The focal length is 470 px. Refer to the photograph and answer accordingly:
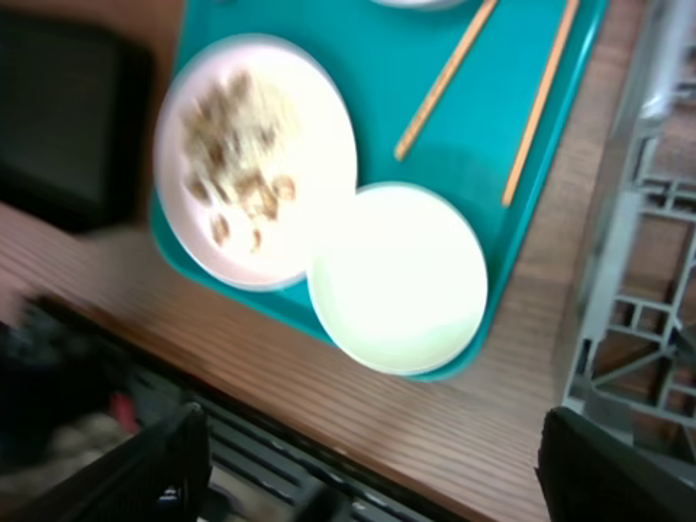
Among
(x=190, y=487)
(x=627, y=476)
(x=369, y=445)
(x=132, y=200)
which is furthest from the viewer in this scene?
(x=132, y=200)

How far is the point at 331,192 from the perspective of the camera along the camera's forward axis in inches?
13.64

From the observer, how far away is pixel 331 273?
0.324m

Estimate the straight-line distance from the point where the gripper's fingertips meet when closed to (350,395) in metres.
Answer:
0.292

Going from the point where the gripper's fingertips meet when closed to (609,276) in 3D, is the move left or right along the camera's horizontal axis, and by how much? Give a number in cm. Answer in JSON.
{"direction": "right", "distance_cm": 10.5}

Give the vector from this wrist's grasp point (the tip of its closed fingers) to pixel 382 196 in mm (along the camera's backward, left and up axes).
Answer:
(-197, -17, 74)

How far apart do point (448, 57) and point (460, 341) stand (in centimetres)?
18.4

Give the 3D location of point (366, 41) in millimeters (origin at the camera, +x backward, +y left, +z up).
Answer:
(-329, -13, 155)

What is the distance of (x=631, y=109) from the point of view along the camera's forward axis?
0.216 m

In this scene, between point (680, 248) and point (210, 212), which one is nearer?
point (680, 248)

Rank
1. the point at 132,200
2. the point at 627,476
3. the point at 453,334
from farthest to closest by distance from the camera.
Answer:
the point at 132,200 → the point at 453,334 → the point at 627,476

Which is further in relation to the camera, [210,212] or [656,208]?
[210,212]

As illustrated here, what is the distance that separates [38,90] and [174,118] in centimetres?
20.1

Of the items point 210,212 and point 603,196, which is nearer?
point 603,196

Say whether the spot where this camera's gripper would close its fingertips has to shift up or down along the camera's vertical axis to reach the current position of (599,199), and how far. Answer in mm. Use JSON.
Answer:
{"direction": "up", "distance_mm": 68}

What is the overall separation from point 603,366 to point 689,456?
0.205 ft

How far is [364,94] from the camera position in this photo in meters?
0.335

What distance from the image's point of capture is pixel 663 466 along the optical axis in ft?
0.721

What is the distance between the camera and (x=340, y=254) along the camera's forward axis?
32.1 centimetres

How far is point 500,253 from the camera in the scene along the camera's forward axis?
29.9cm

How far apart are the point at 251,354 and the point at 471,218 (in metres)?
0.225

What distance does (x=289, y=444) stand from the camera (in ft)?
1.293

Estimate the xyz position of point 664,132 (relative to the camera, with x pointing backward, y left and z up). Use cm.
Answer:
(-25.4, -17.9, 7.2)

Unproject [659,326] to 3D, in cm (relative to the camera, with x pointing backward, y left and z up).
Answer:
(-26.2, -18.0, -3.8)

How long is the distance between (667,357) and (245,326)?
31.3 centimetres

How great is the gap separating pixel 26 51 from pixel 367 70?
381 millimetres

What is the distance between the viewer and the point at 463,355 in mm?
318
